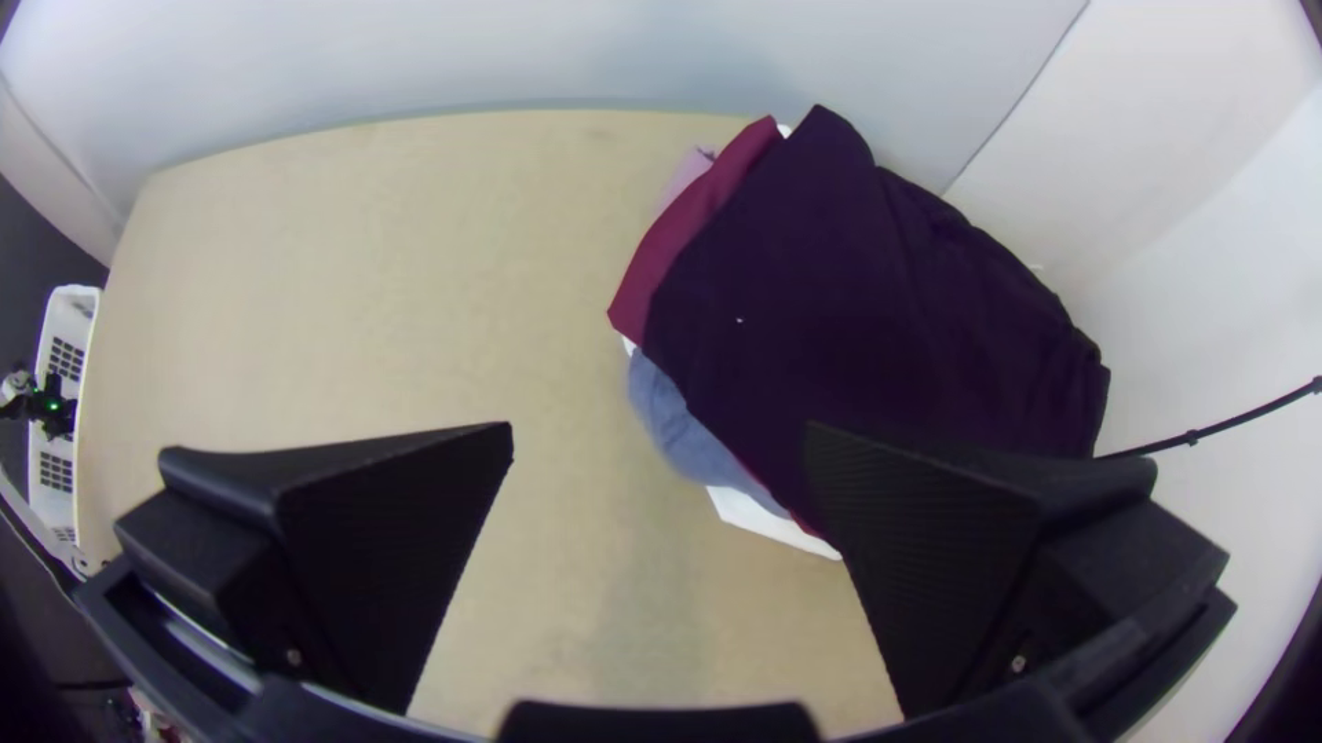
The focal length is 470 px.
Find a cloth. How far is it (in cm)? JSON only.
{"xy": [694, 205], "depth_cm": 28.6}
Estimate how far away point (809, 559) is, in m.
0.34
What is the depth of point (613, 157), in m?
0.47
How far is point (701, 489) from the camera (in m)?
0.36
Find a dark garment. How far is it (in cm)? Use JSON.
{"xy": [851, 315], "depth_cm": 22.7}
